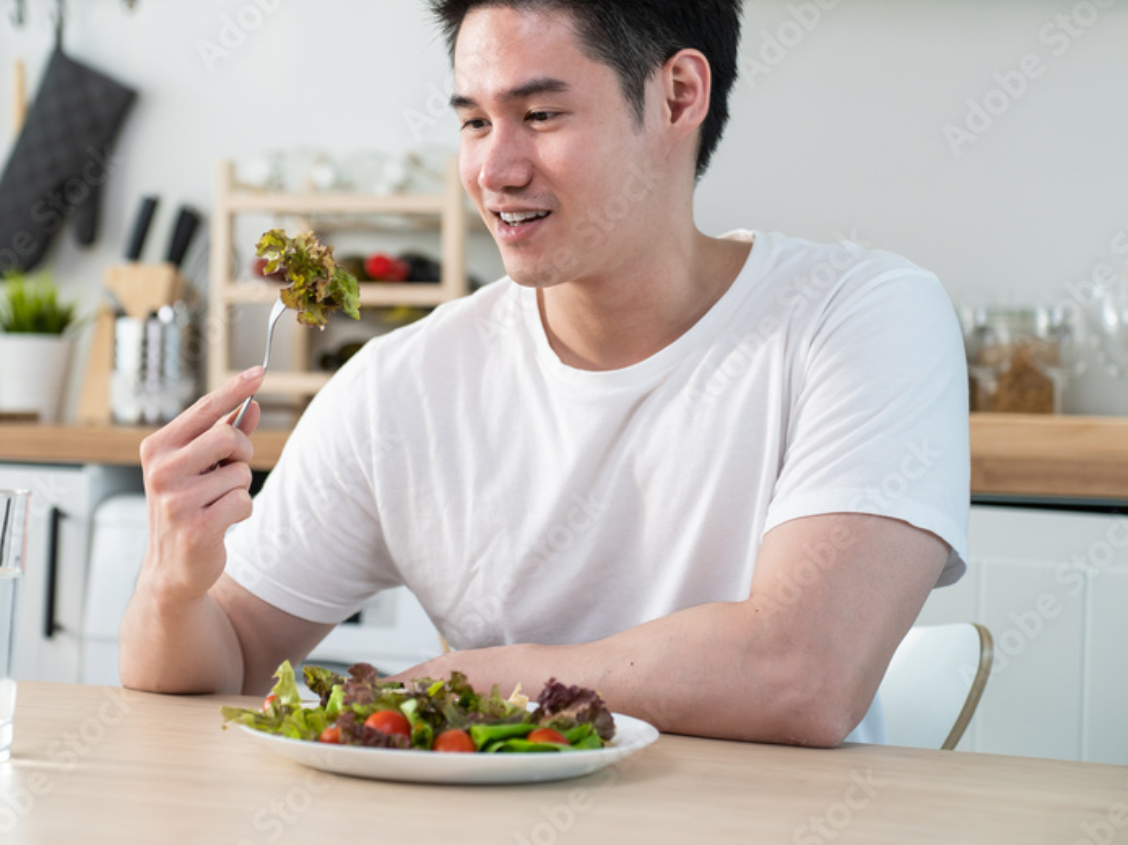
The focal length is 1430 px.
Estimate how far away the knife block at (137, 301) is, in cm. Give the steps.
Edge pixels: (141, 261), (106, 421)
Physical size: about 33.5 cm
Size in the image = sqrt((141 - 106)^2 + (421 - 261)^2) = 164 px
Depth = focal length * physical size / size in the image = 1430 * 33.5 / 164 = 292.1 cm
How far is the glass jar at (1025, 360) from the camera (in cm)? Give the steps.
Edge pixels: (967, 360), (1074, 360)
Physical size: about 18.4 cm
Size in the image = 1074 - 967 = 107 px
Depth = focal length * physical size / size in the image = 1430 * 18.4 / 107 = 245.9 cm
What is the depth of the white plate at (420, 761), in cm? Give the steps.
Edge pixels: (264, 745), (657, 732)
Physical size: about 20.8 cm
Size in the image = sqrt((657 - 264)^2 + (745 - 732)^2) = 393 px
Depth = focal length * physical size / size in the image = 1430 * 20.8 / 393 = 75.7 cm
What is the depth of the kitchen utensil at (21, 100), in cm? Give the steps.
Edge pixels: (19, 58), (19, 133)
Physical size: about 16.2 cm
Size in the image = 133 - 58 = 75 px
Depth = focal length * physical size / size in the image = 1430 * 16.2 / 75 = 308.9 cm
